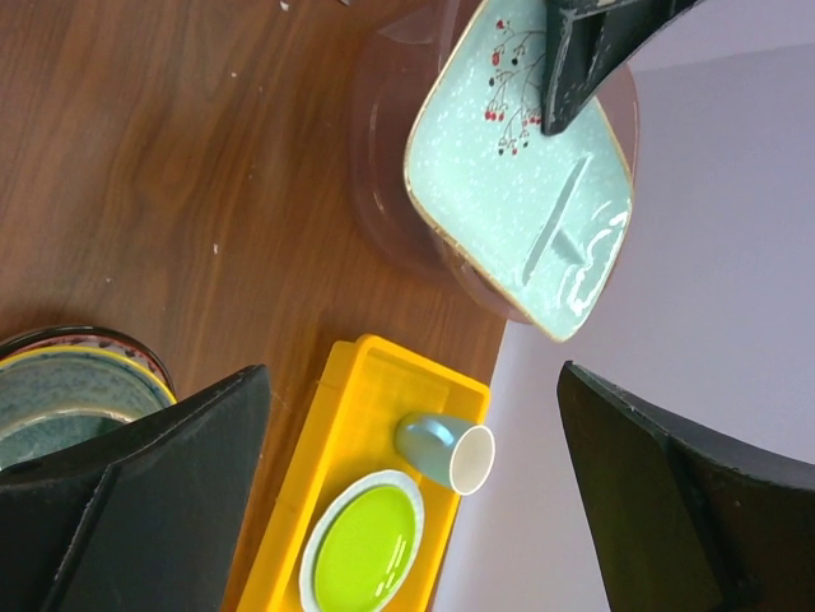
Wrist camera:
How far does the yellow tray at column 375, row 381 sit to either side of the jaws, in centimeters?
4.9 centimeters left
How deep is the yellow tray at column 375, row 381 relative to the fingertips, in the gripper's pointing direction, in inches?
9.3 inches
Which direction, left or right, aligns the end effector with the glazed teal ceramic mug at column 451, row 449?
Right
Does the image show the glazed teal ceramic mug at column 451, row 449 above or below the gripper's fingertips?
Below
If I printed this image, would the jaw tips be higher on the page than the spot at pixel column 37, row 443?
Yes
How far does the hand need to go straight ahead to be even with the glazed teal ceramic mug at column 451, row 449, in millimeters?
157 millimeters
